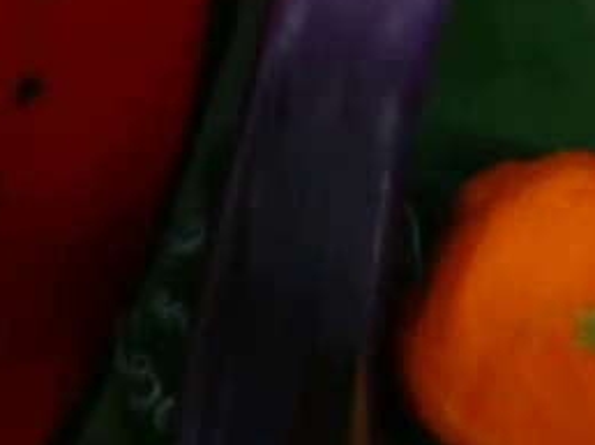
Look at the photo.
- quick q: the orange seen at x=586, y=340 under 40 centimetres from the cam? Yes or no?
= yes
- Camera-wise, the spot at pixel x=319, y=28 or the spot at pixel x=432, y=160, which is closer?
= spot at pixel x=319, y=28
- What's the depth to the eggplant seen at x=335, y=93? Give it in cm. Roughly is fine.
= 21
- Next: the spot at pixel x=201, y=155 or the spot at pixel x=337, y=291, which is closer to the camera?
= spot at pixel x=337, y=291
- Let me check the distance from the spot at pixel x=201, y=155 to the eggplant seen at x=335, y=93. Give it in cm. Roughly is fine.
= 4
